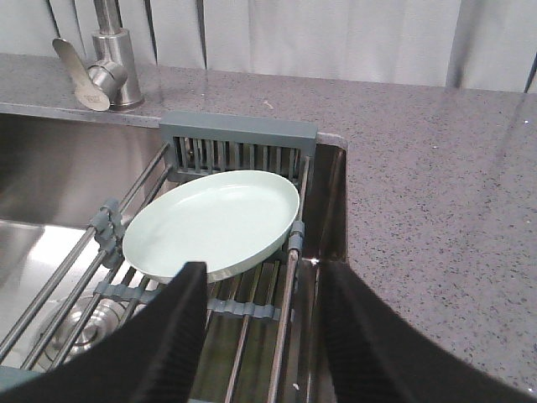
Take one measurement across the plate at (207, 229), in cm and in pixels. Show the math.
Real size ≈ 17.6 cm
Endpoints: (125, 257), (298, 199)
Apparent size = sqrt((298 - 125)^2 + (257 - 199)^2) = 182 px
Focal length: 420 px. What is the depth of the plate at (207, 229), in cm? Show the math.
Distance = focal length * real size / apparent size = 420 * 17.6 / 182 = 40.6 cm
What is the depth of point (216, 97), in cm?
58.4
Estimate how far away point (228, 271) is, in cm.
35.4
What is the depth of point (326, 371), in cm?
29.5
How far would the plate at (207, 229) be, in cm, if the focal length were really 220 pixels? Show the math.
Distance = focal length * real size / apparent size = 220 * 17.6 / 182 = 21.3 cm
